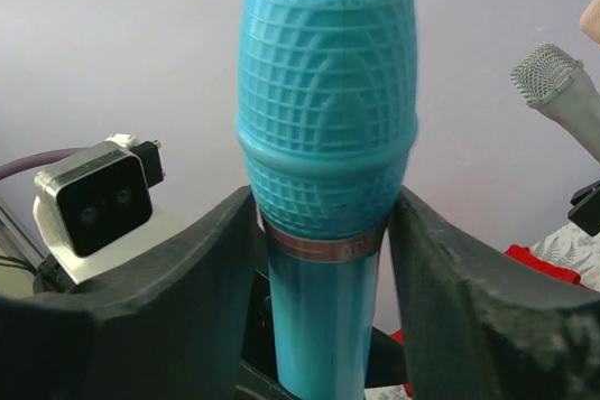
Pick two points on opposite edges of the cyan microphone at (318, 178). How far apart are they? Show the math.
True size ≈ 3.7 cm
Edge pixels: (249, 178), (402, 178)
Apparent size = 402 - 249 = 153 px
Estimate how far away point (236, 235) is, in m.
0.118
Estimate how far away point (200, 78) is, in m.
0.715
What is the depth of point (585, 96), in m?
0.358
